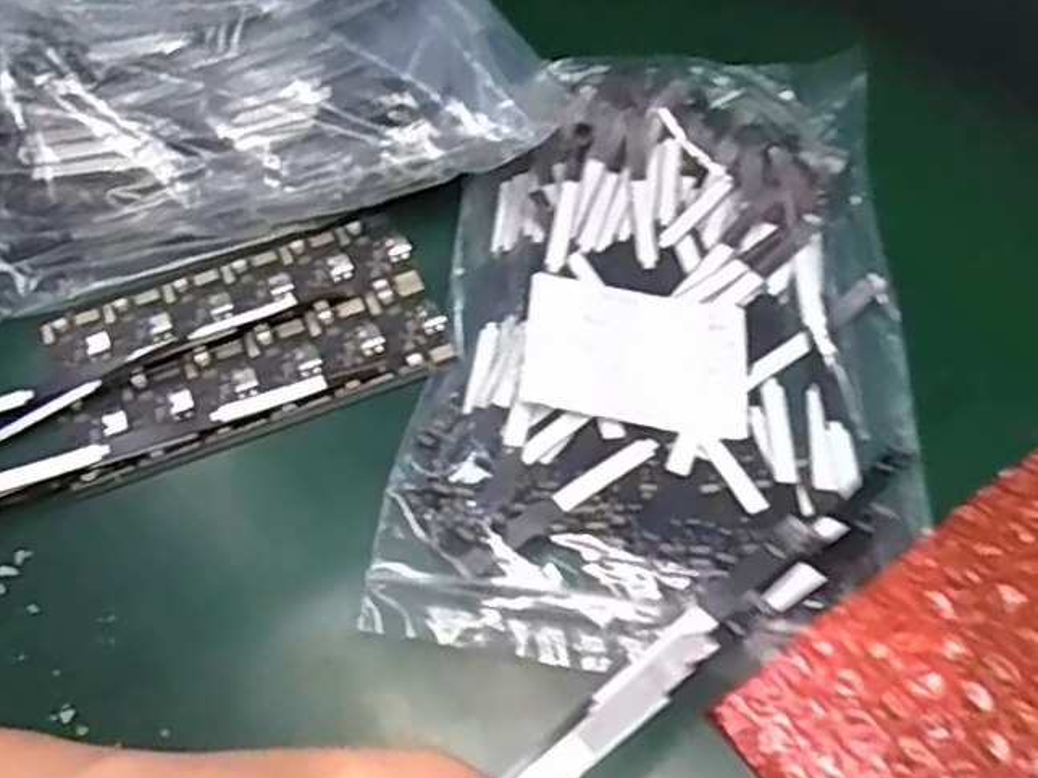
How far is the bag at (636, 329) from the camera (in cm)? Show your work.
Opposite edges: (601, 58), (601, 676)
True size ≈ 20.3 cm
Size in the image = 676 − 58 = 618 px
Focal length ≈ 930 px
Depth = focal length × true size ÷ size in the image = 930 × 20.3 ÷ 618 = 30.5 cm
